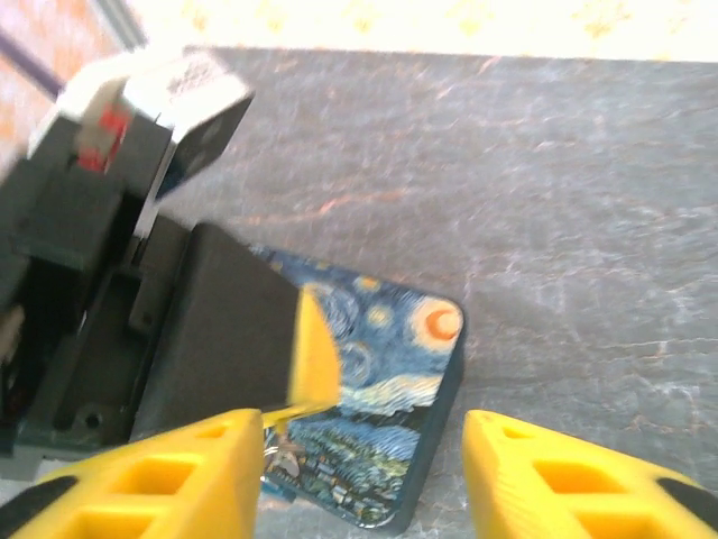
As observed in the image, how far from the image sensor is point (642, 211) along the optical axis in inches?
14.09

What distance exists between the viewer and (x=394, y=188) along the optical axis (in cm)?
42.8

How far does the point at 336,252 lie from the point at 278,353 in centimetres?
27.8

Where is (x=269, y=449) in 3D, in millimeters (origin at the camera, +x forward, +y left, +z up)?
(229, 49, -96)

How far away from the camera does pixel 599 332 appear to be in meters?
0.307

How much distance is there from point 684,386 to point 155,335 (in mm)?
312

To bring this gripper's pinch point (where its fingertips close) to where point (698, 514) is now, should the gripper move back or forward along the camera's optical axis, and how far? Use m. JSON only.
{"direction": "back", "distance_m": 0.037}

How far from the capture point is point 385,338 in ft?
0.830

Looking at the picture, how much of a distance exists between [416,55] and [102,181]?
54.8 centimetres

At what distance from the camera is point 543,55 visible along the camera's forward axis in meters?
0.517

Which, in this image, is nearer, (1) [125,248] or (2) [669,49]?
(1) [125,248]

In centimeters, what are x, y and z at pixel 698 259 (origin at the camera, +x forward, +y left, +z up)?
(32.4, -25.0, 0.4)

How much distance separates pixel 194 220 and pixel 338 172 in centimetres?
15.8

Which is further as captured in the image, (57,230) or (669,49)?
(669,49)

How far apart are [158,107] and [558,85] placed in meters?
0.457

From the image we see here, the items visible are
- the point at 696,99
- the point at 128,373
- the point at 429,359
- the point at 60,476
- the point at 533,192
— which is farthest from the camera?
the point at 696,99

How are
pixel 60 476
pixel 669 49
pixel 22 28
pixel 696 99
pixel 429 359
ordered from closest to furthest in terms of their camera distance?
pixel 60 476, pixel 429 359, pixel 696 99, pixel 669 49, pixel 22 28

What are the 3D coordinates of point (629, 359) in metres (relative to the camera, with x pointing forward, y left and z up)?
(0.292, -0.179, -0.063)

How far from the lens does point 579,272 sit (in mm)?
337

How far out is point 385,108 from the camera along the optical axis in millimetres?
505

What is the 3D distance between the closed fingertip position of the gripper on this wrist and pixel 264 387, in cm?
3.2

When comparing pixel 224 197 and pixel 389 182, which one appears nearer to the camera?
pixel 389 182

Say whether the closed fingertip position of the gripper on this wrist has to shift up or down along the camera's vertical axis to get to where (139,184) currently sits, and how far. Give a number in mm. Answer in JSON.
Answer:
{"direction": "up", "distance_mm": 53}

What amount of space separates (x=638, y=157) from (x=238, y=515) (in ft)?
1.438

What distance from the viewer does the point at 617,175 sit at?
38.5 cm

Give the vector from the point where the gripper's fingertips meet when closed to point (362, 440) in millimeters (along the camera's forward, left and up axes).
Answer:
(129, 1, -54)

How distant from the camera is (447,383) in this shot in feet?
0.778
